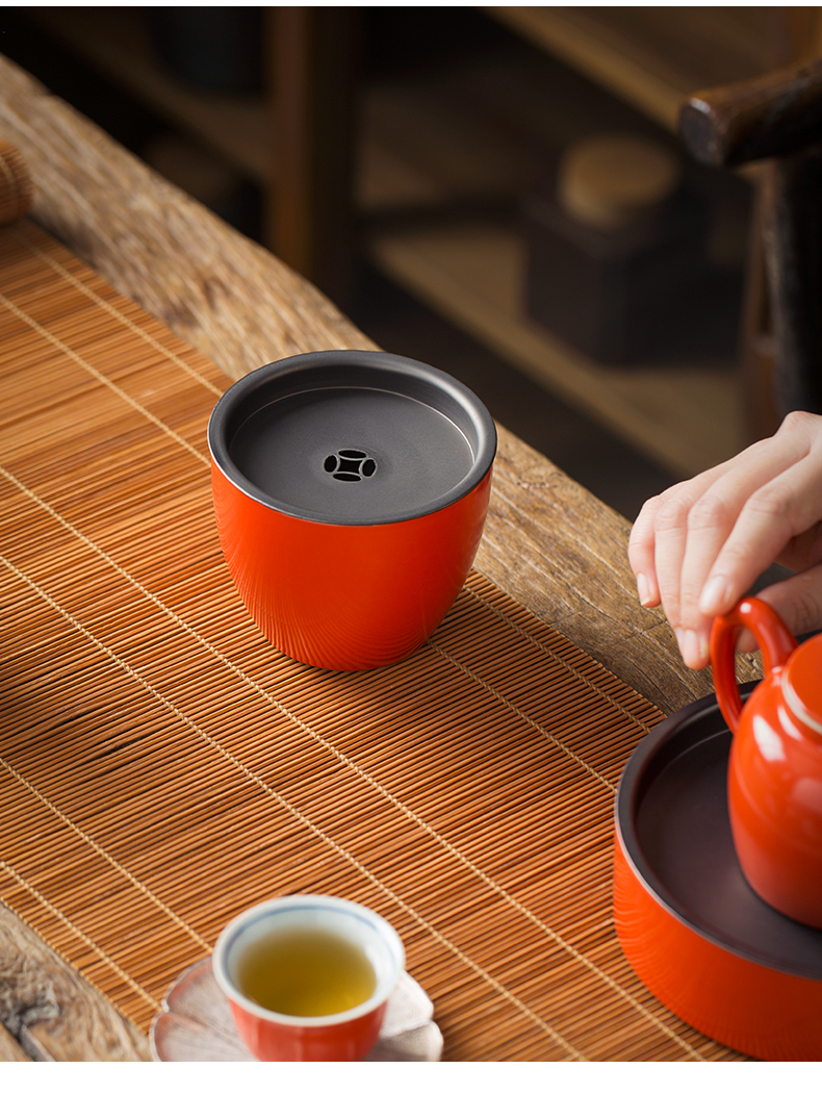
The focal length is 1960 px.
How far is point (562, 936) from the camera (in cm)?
79.1
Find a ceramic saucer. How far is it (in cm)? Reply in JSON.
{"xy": [220, 1038], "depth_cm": 74.0}
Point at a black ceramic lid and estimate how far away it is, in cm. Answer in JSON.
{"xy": [351, 437], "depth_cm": 87.5}
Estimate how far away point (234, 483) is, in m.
0.827
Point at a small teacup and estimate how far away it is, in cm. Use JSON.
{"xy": [308, 976], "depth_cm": 72.8}
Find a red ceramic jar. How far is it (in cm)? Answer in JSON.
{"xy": [349, 501], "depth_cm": 84.0}
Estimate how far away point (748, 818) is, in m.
0.732
